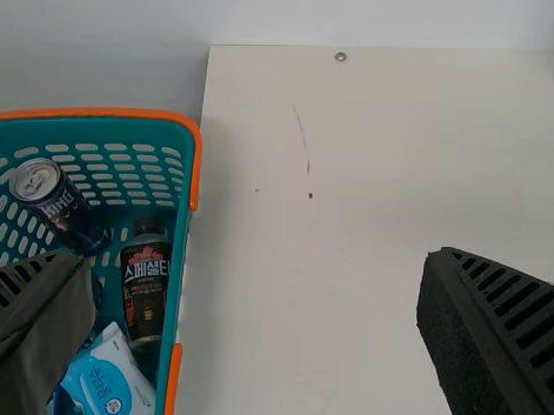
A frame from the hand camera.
(1) Going from the blue-white packet at <113, 394> to the can at <71, 215>, what are the camera-frame left/right, up/down and forward/back distances?
Solution: 6.5 cm left, then 19.0 cm up, then 4.3 cm forward
(2) In this wrist-camera shot, is the can at <71, 215> to the right or the left of the basket at <177, 255>?
Solution: left
(3) Quick one: the can at <71, 215> wider than 10 cm?
Solution: nope
(4) In this photo, would you say the dark bottle at <147, 281> is down or up from the blue-white packet at <113, 394>?
Solution: up
(5) Going by the picture alone, is the basket at <177, 255> up or down from the blue-white packet at <113, 394>? One word.
Solution: up
